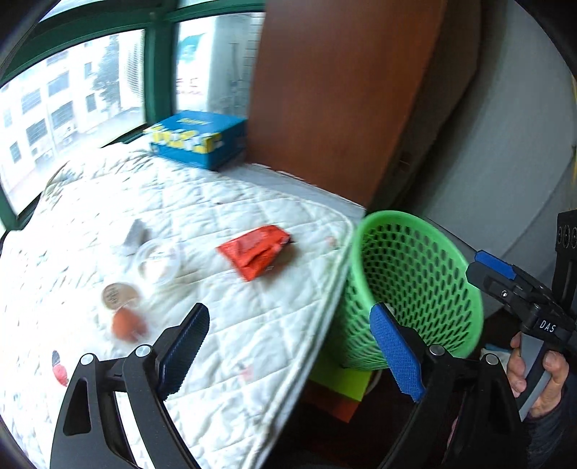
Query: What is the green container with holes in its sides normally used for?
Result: Holding or carrying things
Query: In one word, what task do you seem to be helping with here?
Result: Tidying
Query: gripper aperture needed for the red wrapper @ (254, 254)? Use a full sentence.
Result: A grasp on the red wrapper @ (254, 254) requires a jaw opening of about 8.4 centimeters.
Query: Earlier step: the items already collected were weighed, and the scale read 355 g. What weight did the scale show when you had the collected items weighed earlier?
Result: 355 g
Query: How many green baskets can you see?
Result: One green basket
